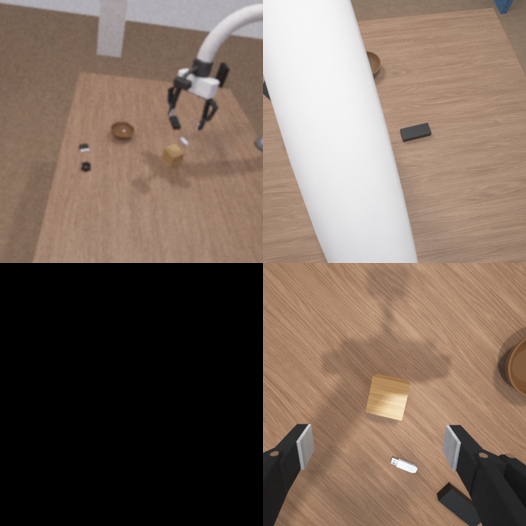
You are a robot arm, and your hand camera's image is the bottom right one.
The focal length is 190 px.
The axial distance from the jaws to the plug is 150 mm.
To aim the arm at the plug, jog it 47 mm right and 152 mm down.
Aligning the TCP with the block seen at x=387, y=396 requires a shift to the right.
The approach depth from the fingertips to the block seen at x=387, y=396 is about 130 mm.
